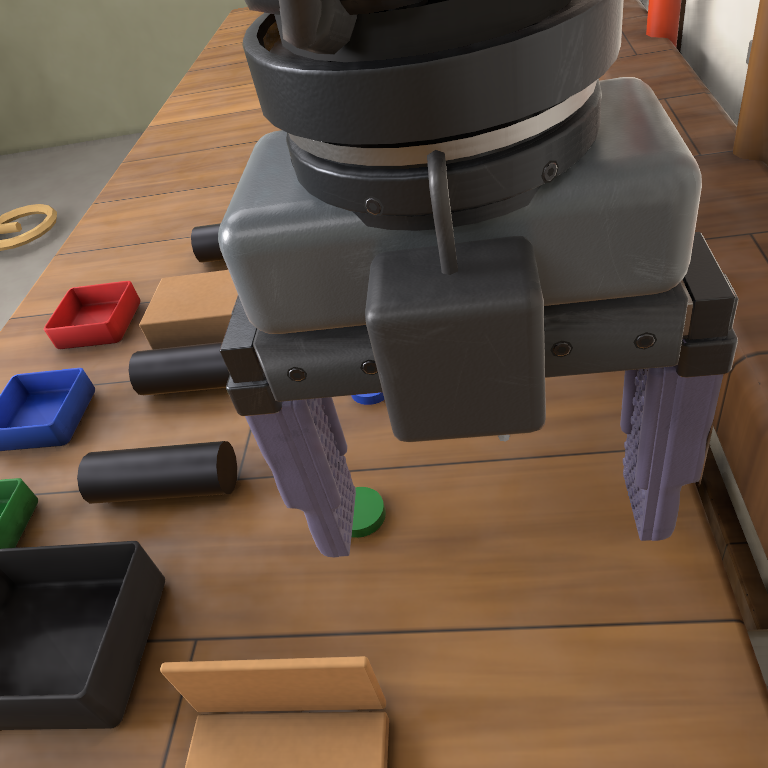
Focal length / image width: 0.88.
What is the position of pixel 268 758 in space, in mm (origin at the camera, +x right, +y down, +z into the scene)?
(-67, 218, 396)

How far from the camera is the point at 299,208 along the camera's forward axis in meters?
0.135

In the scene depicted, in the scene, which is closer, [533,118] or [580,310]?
[533,118]

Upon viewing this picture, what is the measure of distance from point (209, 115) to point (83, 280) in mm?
504

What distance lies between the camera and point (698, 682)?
0.396 m

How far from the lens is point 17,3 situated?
308.0cm

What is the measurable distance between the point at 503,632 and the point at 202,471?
25.8 centimetres

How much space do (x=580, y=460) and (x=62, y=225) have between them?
111.97 inches

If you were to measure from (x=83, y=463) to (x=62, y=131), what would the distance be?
3.522 metres

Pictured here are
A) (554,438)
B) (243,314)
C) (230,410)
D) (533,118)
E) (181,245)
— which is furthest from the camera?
(181,245)

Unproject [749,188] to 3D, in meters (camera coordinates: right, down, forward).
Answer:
(0.319, -0.170, 0.593)

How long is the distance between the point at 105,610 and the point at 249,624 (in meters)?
0.113

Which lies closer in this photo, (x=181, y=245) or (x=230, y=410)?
(x=230, y=410)

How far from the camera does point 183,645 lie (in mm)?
472

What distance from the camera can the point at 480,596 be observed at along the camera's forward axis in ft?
1.506

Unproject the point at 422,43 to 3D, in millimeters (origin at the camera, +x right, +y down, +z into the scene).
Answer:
(6, -53, 105)

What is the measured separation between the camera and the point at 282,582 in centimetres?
49.4

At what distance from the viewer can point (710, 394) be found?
0.171 m

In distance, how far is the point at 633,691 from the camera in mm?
399

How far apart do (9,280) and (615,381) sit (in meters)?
2.590

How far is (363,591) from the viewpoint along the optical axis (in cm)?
47.7

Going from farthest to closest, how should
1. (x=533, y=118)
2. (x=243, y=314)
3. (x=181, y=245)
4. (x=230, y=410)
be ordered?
(x=181, y=245) > (x=230, y=410) > (x=243, y=314) > (x=533, y=118)

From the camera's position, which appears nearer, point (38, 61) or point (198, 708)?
point (198, 708)
